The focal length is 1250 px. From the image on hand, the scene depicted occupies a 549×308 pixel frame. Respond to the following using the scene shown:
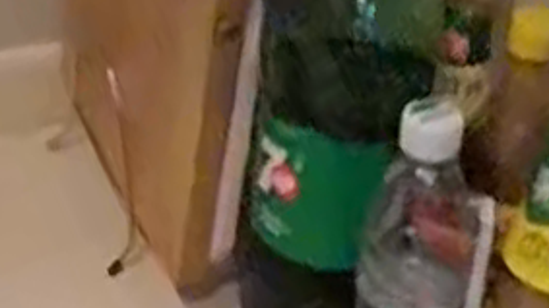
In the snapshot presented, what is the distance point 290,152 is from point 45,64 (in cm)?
32.6

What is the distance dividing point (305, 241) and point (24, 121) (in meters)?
0.336

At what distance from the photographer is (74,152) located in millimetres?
986

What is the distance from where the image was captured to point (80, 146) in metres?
0.989

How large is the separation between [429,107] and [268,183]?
0.389 feet

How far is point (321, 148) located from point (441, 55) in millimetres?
111

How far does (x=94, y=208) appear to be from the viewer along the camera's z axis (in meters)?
1.014

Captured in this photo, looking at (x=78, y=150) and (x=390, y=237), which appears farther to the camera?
(x=78, y=150)

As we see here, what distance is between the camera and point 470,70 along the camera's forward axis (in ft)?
2.473

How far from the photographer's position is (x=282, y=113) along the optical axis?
71.4cm

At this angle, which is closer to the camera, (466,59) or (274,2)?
(274,2)

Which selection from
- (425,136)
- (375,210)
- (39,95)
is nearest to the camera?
(425,136)

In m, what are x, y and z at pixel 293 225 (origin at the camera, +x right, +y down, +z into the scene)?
(0.011, 0.041, 0.720)

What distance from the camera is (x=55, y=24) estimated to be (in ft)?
3.479

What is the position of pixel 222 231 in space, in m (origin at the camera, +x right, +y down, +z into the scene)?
(-0.032, 0.048, 0.782)

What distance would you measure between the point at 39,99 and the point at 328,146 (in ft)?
1.156

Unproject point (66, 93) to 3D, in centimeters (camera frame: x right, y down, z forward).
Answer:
(-15.9, -4.6, 96.9)

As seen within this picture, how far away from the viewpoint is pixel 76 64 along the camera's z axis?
95.3 cm

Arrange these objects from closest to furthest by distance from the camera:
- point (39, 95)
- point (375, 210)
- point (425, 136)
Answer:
point (425, 136)
point (375, 210)
point (39, 95)

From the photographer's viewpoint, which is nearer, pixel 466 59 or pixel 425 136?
pixel 425 136

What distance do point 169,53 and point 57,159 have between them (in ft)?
0.478

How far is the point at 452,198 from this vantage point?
0.721 meters

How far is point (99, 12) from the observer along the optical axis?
1.059 m
